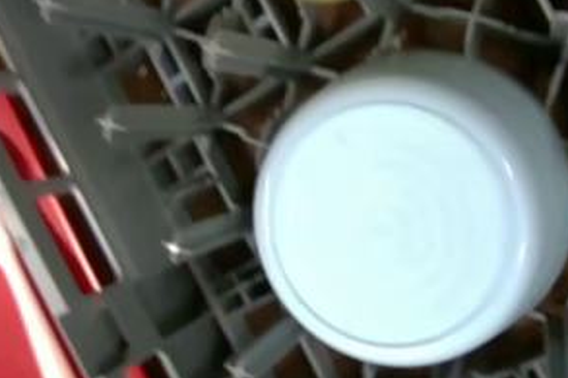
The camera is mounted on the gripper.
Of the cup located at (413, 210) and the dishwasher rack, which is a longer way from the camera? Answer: dishwasher rack
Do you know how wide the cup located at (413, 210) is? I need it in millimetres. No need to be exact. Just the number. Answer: 109
